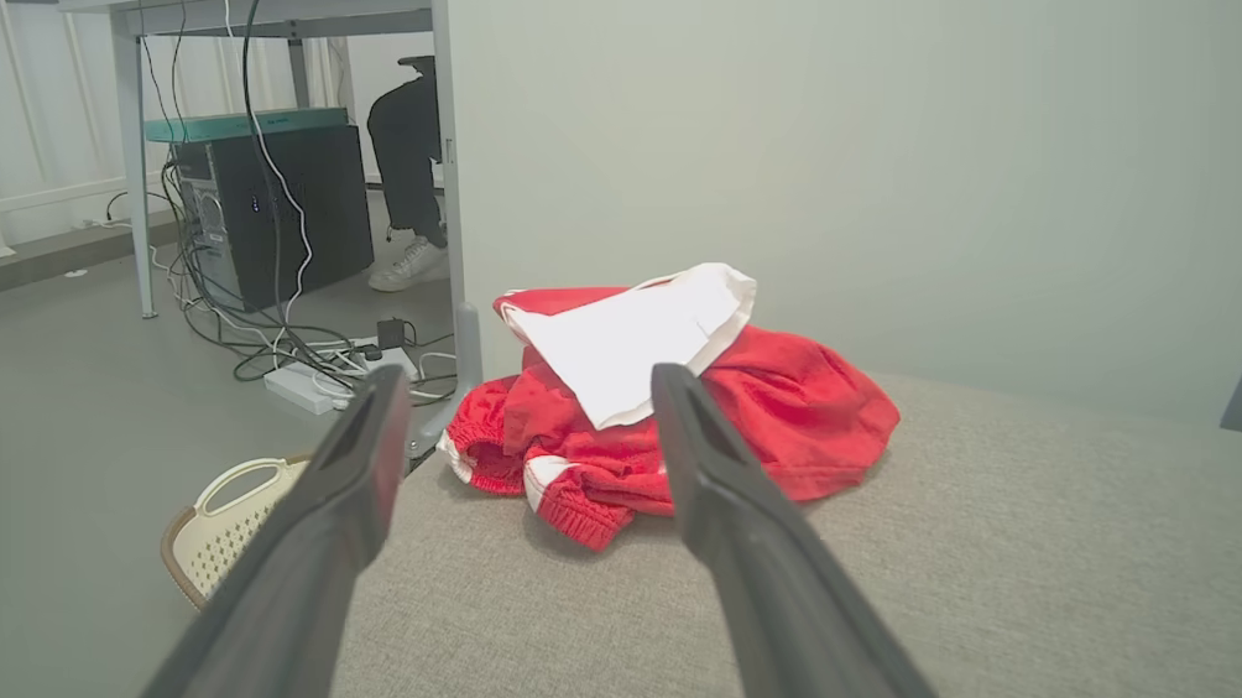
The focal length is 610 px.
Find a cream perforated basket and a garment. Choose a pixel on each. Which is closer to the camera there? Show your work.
Cream perforated basket: at (210, 532), depth ~ 66.0 cm
Garment: at (402, 118), depth ~ 142.9 cm
Compare the depths: 66.0 < 142.9
Closer: cream perforated basket
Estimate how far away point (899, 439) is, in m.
0.373
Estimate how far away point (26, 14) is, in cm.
160.2
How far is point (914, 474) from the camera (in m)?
0.337
